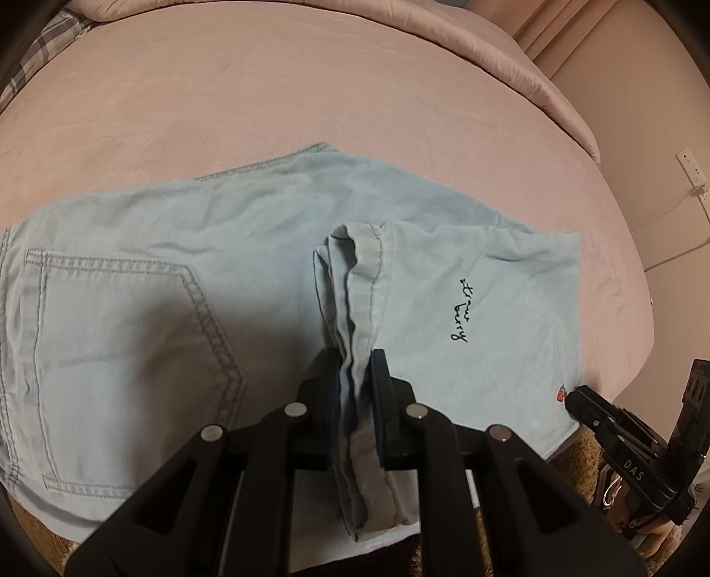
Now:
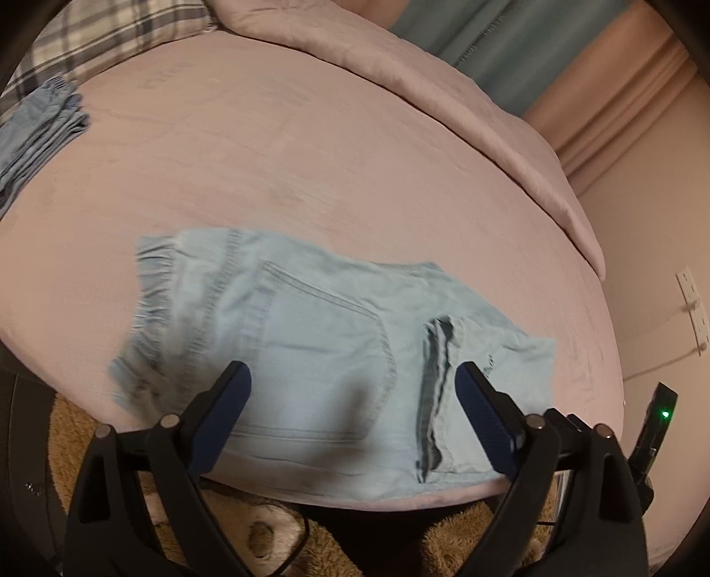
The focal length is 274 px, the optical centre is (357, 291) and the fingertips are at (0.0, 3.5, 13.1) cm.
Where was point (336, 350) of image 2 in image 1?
[124, 351]
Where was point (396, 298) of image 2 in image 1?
[236, 223]
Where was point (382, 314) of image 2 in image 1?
[198, 261]
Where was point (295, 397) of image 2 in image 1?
[92, 437]
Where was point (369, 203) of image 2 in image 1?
[222, 106]
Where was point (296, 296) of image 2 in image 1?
[65, 282]
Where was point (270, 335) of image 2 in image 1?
[47, 354]
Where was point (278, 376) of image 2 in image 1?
[67, 411]
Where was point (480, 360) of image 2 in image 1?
[442, 294]
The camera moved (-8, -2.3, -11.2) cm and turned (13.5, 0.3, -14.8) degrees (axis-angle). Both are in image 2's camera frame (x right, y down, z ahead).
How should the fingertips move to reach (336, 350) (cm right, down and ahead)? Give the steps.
Match in image 1: (124, 351)
Lens distortion: too large to triangulate
Estimated depth ~ 17.8 cm
Right of the camera = (x - centre x) * depth / focal length = (336 - 357) * 17.8 / 274 = -1.4 cm
Down from the camera = (y - centre y) * depth / focal length = (350 - 291) * 17.8 / 274 = 3.8 cm
Offset = (right, down, depth) - fingertips = (-1.4, 3.8, 17.8) - (0.0, 3.5, 13.1) = (-1.4, 0.3, 4.7) cm
Would the fingertips close on that exact spot? no
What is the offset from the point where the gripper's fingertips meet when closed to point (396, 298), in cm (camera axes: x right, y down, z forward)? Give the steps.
Match in image 1: (236, 223)
Lens distortion: small
Corrected for the turn = (236, 223) rotated by (-13.5, -0.3, 14.8) degrees = (252, 261)
Shift in x = 252 - 396 = -144 px
Pixels from centre = 252 - 357 = -105 px
Depth = (focal length * move right - pixels from centre * move ahead) / shift = (274 * (-8) - (-105) * (-11.2)) / (-144) = (-2192 - 1176) / (-144) = -3368 / (-144) = 23.4 cm
Right of the camera = (x - centre x) * depth / focal length = (396 - 357) * 23.4 / 274 = 3.3 cm
Down from the camera = (y - centre y) * depth / focal length = (298 - 291) * 23.4 / 274 = 0.6 cm
Offset = (right, down, depth) - fingertips = (3.3, 0.6, 23.4) - (0.0, 3.5, 13.1) = (3.3, -2.9, 10.3) cm
Would the fingertips close on that exact spot? no
